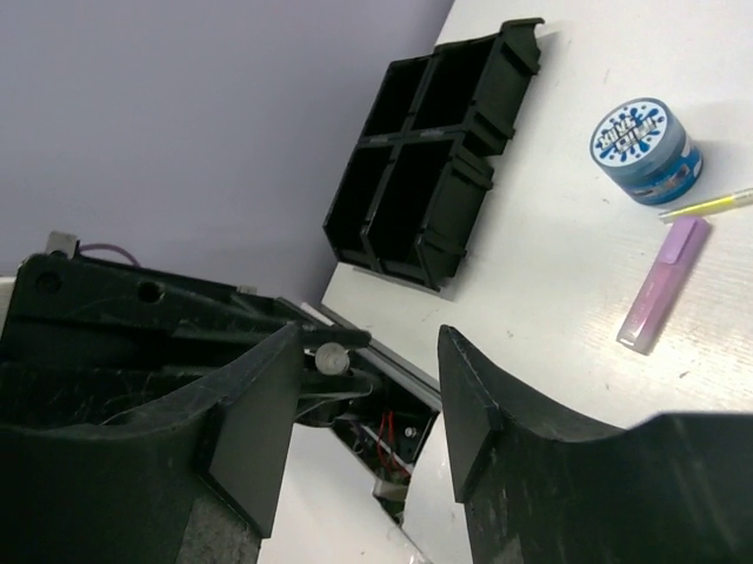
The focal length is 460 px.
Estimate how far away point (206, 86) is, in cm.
66.0
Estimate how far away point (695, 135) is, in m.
0.396
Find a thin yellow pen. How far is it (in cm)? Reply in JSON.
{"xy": [694, 210], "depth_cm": 37.4}
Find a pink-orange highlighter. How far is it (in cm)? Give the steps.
Pixel: (688, 234)
Opposite edges: (631, 348), (697, 217)
Apparent size = √((697 - 631)² + (348 - 217)²) = 147 px
Physical size ≈ 11.5 cm
Distance = focal length × physical size / apparent size = 460 × 11.5 / 147 = 36.0 cm
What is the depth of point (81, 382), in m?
0.154
